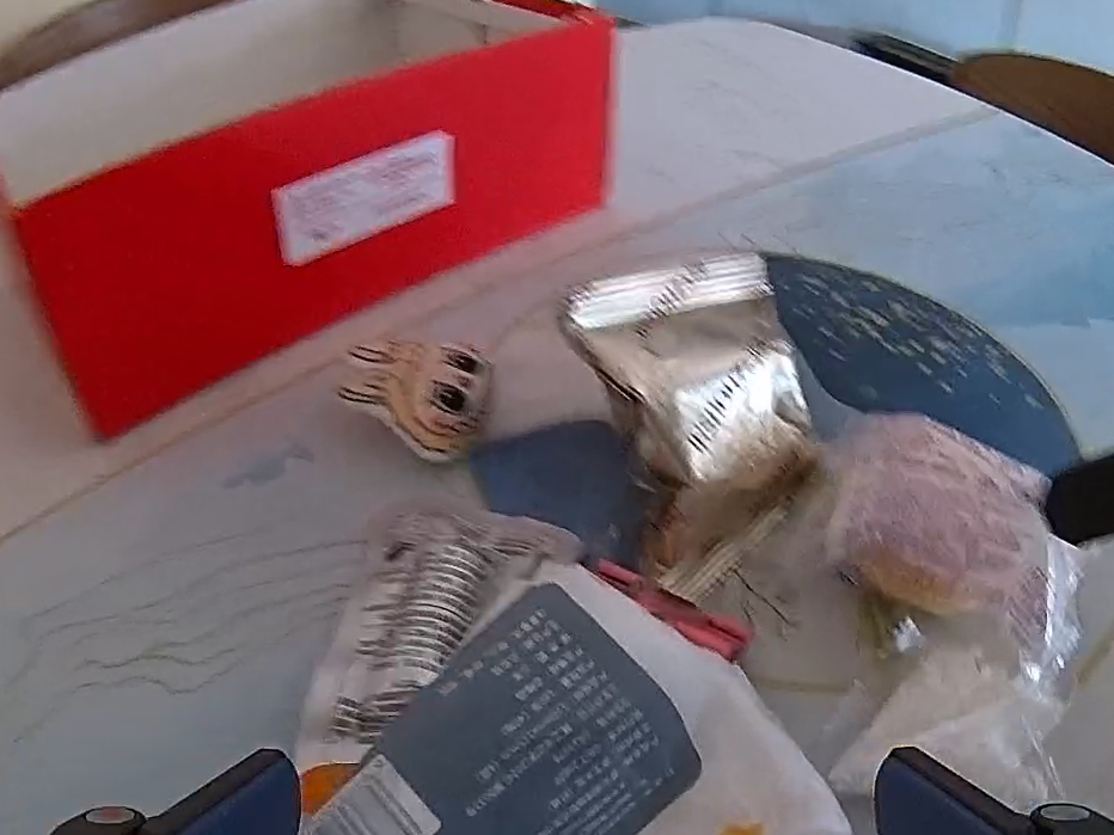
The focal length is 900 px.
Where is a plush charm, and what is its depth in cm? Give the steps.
Location: (429, 392)
Edge pixels: (349, 378), (487, 413)
Span in pixels = √((487 - 349)² + (413 - 378)²) = 142 px
True span ≈ 5.1 cm
Depth = focal length × true span / span in pixels = 900 × 5.1 / 142 = 32.3 cm
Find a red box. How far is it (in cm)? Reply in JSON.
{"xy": [237, 176], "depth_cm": 29.1}
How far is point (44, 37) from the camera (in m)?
0.791
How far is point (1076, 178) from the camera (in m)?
0.509
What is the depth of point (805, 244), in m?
0.420
